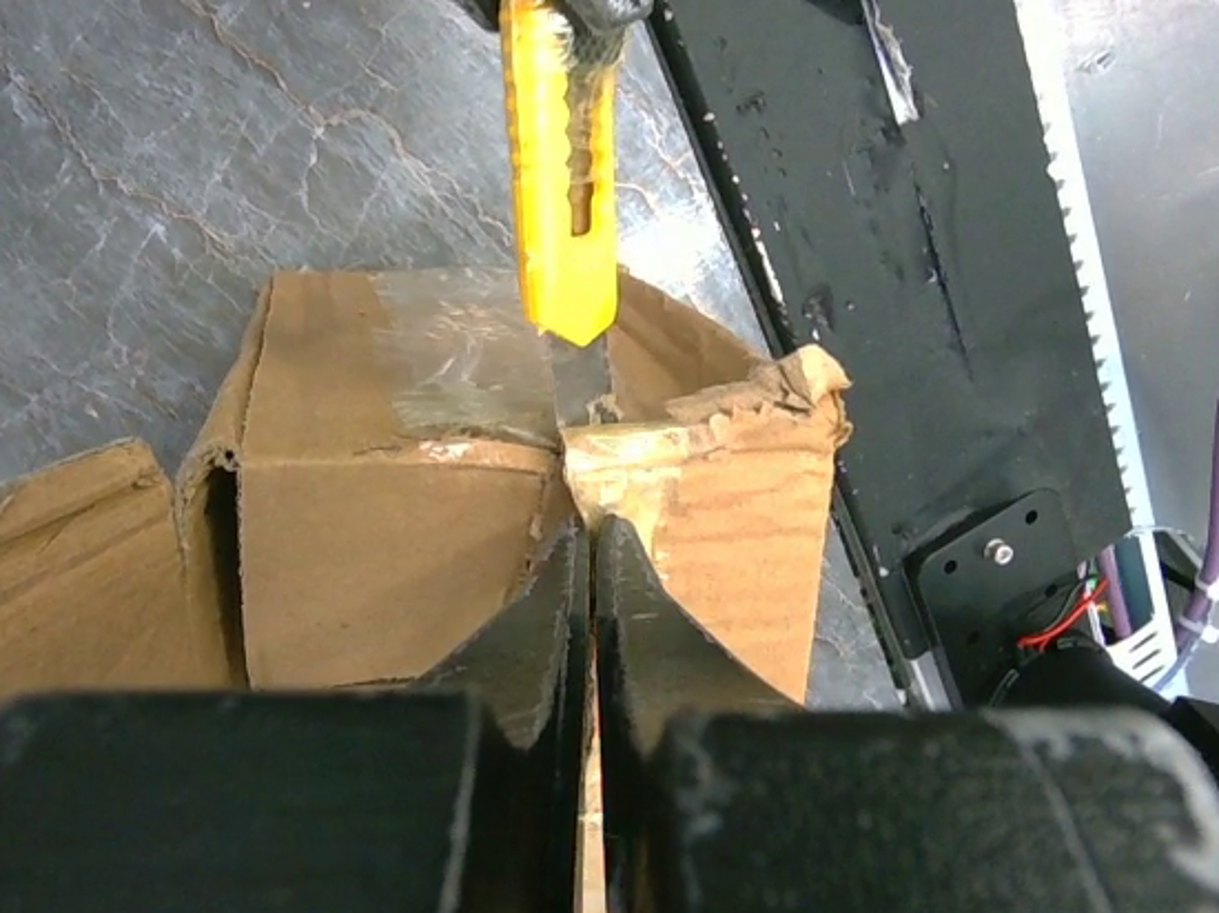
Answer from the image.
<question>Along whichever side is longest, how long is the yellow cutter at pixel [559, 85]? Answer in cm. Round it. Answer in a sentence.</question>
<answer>In real life, the yellow cutter at pixel [559, 85] is about 5 cm long.</answer>
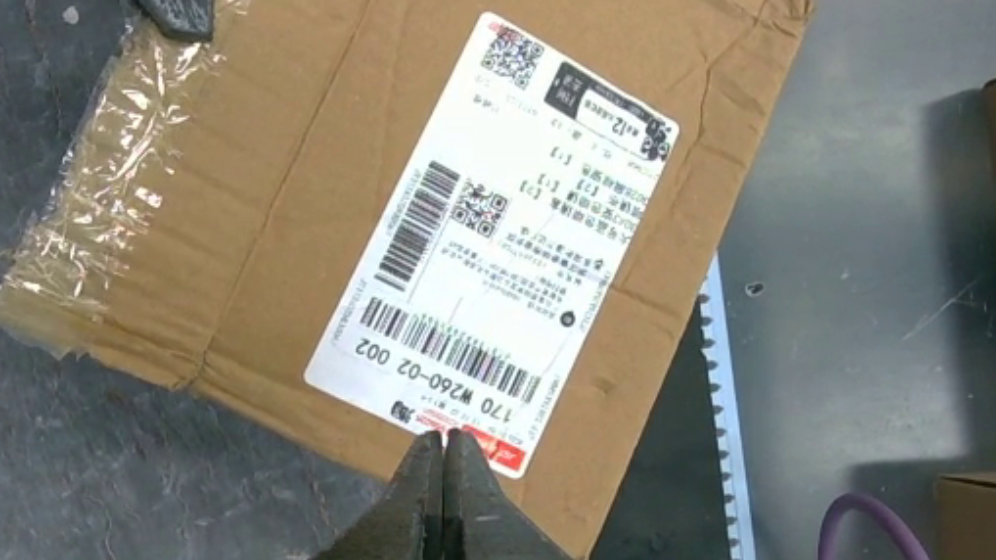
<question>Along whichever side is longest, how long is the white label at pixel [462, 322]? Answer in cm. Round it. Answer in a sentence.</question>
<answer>In real life, the white label at pixel [462, 322] is about 13 cm long.</answer>
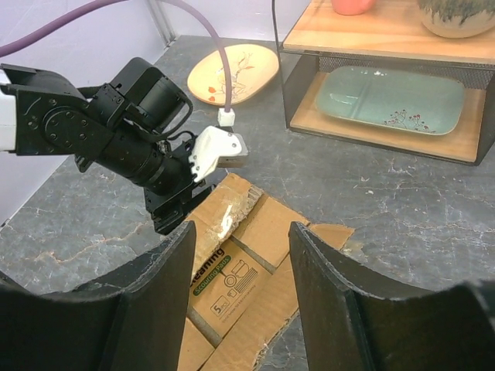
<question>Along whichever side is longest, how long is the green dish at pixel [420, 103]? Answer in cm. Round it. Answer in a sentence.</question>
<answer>In real life, the green dish at pixel [420, 103] is about 22 cm long.</answer>
